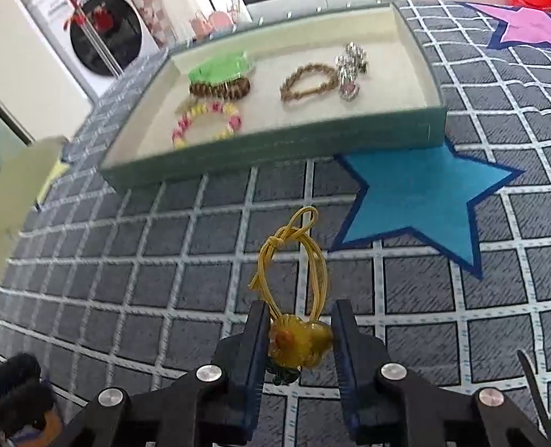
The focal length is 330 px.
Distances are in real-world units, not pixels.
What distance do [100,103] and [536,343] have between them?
59.2 cm

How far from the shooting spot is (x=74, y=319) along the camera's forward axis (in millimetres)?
223

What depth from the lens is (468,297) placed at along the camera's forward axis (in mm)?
146

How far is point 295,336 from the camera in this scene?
0.371 feet

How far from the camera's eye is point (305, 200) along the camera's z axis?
0.213 metres

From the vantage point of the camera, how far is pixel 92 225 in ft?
0.918

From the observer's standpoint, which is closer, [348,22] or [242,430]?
[242,430]

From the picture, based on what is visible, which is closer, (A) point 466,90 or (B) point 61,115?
(A) point 466,90

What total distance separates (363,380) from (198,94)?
303 millimetres

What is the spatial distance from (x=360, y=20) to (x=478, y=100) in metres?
0.168

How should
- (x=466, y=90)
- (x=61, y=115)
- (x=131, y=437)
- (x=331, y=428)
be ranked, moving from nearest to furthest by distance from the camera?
1. (x=131, y=437)
2. (x=331, y=428)
3. (x=466, y=90)
4. (x=61, y=115)

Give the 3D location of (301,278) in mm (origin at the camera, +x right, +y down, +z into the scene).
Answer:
(15, 31, 184)

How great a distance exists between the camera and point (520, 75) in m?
0.216

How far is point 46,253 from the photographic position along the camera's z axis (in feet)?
0.941

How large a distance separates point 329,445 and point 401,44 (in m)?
0.348

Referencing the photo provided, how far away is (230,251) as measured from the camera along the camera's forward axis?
0.210 metres

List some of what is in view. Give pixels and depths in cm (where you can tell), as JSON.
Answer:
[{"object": "green jewelry tray", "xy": [276, 149], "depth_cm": 22.5}, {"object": "pink star", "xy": [542, 29], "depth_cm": 24.9}, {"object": "washing machine", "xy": [105, 32]}, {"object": "blue star", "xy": [419, 194], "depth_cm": 18.8}, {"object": "green comb", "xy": [220, 69], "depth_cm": 30.8}]

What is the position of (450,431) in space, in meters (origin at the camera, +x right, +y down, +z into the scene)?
(0.042, 0.051, 0.060)
